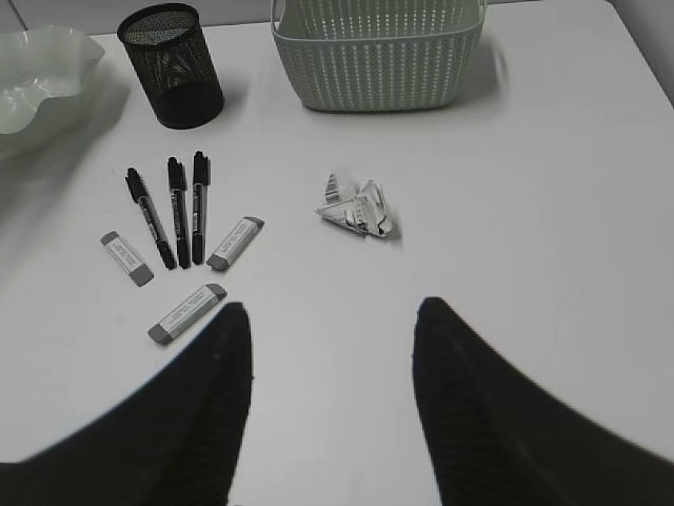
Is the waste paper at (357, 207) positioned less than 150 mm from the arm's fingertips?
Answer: no
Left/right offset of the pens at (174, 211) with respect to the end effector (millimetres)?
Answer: left by 135 mm
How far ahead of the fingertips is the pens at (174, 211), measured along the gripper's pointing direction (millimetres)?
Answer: about 328 mm
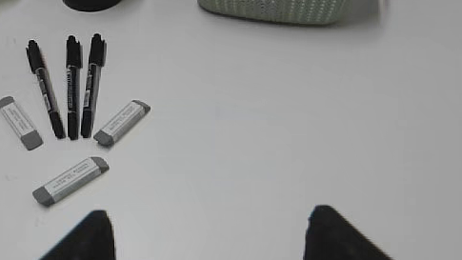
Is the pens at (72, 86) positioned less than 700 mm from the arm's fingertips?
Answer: yes
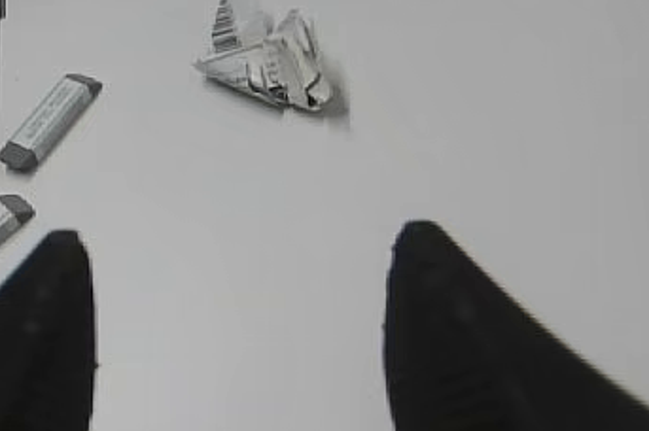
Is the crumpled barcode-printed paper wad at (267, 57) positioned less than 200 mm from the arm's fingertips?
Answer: no
